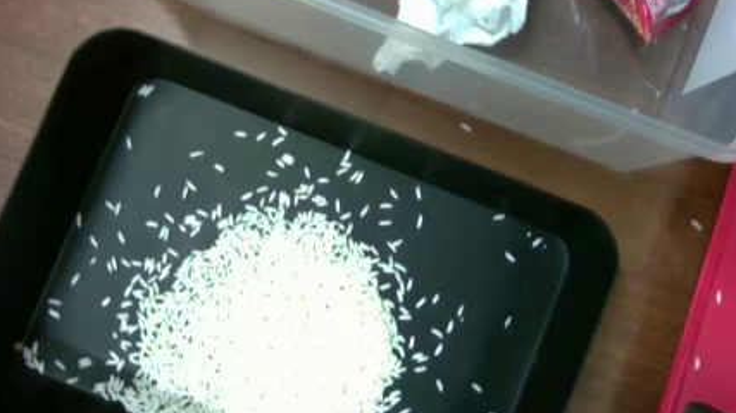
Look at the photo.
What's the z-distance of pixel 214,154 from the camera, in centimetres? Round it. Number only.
30

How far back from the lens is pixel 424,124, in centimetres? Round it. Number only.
30

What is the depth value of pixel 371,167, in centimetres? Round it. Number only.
29

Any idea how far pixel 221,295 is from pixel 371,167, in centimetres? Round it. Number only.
10

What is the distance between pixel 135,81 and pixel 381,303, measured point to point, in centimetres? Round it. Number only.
17

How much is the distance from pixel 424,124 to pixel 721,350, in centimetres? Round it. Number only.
19

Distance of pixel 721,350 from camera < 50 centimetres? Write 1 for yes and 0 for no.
1

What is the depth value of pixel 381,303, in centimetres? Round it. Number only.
28

